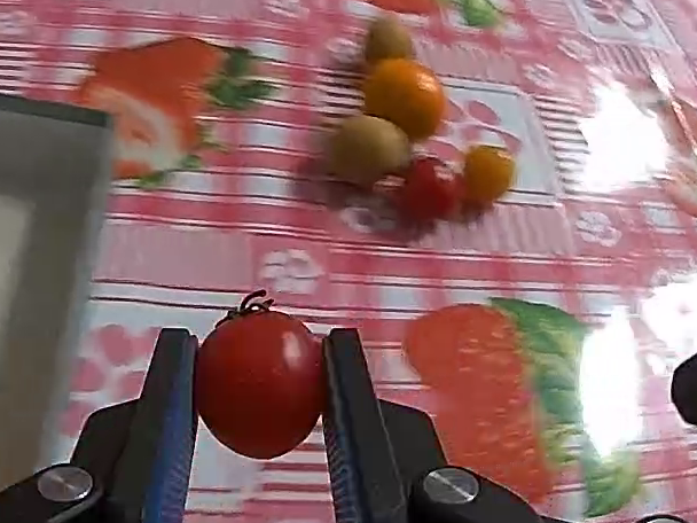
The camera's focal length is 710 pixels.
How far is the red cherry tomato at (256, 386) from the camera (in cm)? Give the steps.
Actual span ≈ 2.3 cm
Endpoints: (214, 434), (307, 329)
Span in the image = √((307 - 214)² + (434 - 329)²) = 140 px
Distance = focal length × actual span / span in the image = 710 × 2.3 / 140 = 11.7 cm
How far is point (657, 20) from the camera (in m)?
0.392
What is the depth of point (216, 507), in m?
0.183
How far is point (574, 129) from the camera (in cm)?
30.9
